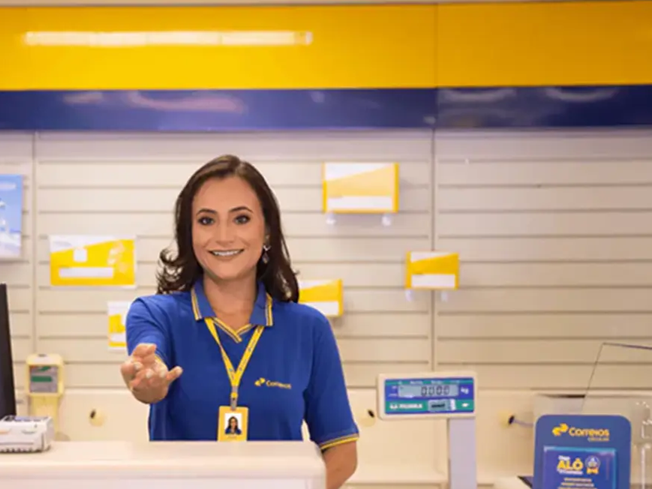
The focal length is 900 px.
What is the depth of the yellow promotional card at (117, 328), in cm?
457.0
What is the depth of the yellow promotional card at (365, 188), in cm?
449.2
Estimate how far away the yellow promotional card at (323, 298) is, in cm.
453.9
